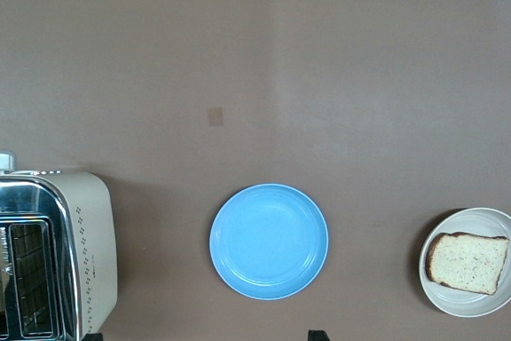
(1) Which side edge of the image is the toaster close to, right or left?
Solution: left
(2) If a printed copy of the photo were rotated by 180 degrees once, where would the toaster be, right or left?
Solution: right
